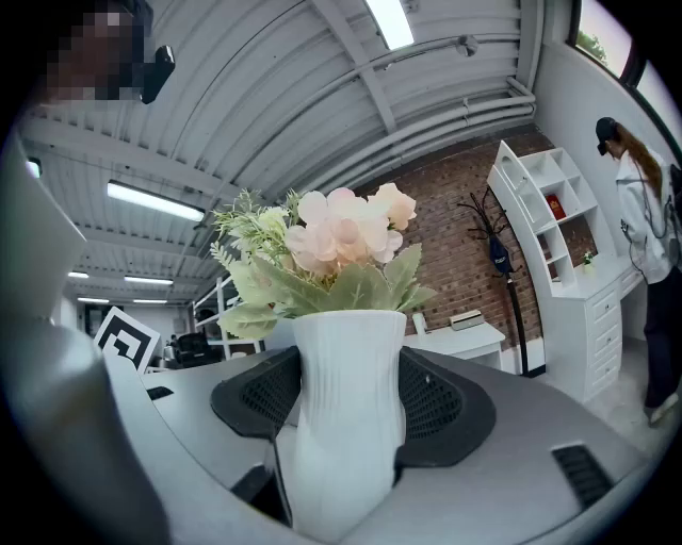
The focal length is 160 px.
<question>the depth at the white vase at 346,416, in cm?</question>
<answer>6.5 cm or so.</answer>
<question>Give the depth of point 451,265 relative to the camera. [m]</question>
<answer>The camera is 1.342 m from point 451,265.</answer>
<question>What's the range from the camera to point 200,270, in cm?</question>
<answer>315.4 cm, roughly.</answer>
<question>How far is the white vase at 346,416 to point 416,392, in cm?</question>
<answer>Close to 3.7 cm.</answer>
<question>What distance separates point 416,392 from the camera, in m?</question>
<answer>I'd estimate 0.064 m.</answer>
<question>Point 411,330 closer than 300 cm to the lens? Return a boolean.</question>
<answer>True</answer>
